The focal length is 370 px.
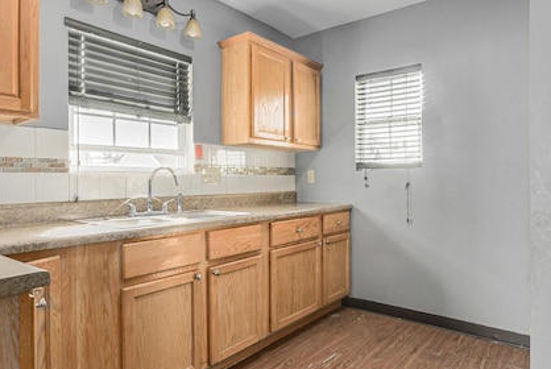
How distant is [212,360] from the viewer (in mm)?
2160

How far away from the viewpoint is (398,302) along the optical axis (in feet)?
10.0

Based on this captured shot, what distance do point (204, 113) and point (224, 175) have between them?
0.52 m

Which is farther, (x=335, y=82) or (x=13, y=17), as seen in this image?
(x=335, y=82)

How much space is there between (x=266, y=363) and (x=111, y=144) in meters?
1.73

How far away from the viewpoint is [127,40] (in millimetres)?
2533

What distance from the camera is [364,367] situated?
2276 millimetres

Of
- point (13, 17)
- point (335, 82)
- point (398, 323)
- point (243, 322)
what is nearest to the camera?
point (13, 17)

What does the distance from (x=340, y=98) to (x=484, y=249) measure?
1.81m

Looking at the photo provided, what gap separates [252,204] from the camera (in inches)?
130

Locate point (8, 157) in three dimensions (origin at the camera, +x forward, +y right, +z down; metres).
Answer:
(2.05, -1.33, -0.14)

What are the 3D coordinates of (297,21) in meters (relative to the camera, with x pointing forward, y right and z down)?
(3.41, 0.22, -1.49)

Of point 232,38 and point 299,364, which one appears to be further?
point 232,38

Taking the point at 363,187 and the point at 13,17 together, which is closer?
the point at 13,17

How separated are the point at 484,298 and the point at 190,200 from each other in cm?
231

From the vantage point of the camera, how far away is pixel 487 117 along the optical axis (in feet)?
8.48

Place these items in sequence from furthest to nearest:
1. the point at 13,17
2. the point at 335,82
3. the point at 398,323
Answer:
the point at 335,82 > the point at 398,323 > the point at 13,17

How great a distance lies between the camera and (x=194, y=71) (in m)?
2.91

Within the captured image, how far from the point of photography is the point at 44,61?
220cm

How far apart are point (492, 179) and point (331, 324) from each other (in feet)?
5.55

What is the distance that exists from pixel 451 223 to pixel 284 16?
7.51 ft

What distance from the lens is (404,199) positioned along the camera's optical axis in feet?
9.90

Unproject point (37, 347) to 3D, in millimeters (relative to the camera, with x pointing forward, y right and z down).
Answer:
(1524, -888, 618)
